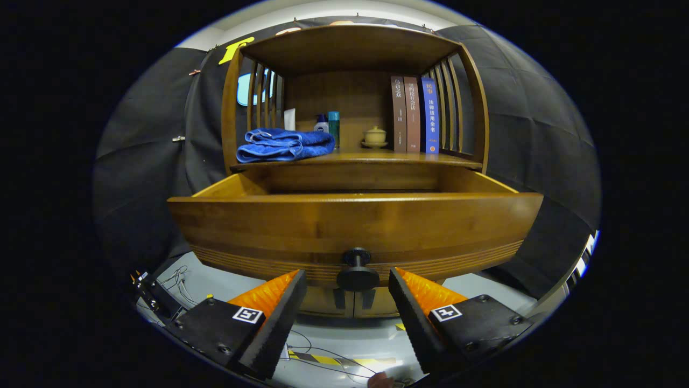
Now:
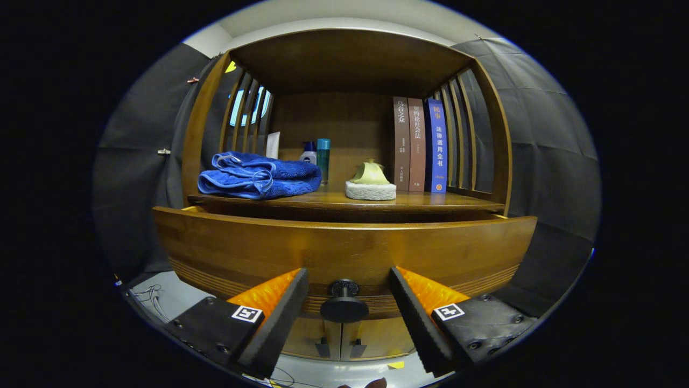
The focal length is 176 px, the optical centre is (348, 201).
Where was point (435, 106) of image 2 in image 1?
[428, 83]
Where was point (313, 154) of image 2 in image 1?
[325, 124]
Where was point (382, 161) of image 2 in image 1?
[385, 127]
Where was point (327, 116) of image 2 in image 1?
[334, 92]
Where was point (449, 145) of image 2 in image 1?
[440, 114]
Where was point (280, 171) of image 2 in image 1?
[304, 139]
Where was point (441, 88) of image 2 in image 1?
[434, 66]
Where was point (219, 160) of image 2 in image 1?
[253, 137]
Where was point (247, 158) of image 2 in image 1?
[273, 132]
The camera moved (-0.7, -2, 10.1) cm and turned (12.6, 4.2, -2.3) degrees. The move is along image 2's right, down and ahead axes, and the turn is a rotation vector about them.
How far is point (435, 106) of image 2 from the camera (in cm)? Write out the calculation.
Same point in image 1: (428, 83)
Lens distortion: too large to triangulate
Depth ~ 33.7 cm
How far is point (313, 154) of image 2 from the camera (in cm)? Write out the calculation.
Same point in image 1: (325, 124)
Lens distortion: too large to triangulate
Depth ~ 47.8 cm
